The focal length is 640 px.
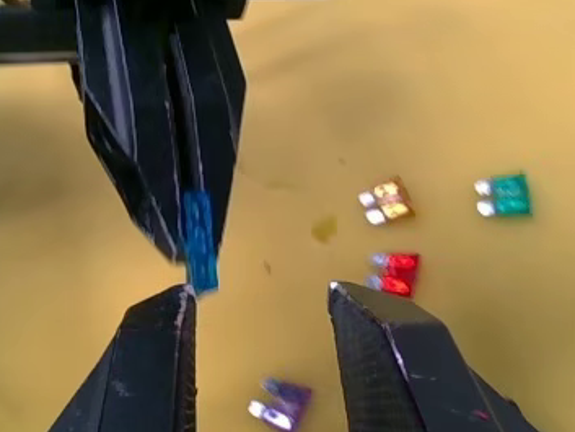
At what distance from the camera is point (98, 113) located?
13.1 cm

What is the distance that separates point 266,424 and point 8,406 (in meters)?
0.106

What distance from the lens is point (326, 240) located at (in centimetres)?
27.0

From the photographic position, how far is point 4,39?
158 mm

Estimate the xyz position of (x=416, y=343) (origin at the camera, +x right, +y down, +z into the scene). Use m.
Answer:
(0.015, 0.015, 0.076)

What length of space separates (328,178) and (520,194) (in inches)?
3.06

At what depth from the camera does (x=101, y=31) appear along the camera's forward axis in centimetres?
14.5

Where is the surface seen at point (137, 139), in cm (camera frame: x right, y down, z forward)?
(-3.0, -1.5, 12.5)

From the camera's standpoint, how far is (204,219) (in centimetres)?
12.2

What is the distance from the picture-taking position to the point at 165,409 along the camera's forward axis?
66 millimetres

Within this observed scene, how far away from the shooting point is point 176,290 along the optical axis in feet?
0.303

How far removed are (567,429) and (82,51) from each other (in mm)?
187

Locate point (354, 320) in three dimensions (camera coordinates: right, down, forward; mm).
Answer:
(9, 15, 91)

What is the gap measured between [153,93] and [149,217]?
0.028 metres

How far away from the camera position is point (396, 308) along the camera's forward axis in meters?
0.087

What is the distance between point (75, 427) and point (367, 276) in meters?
0.199

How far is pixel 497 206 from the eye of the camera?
0.261 m
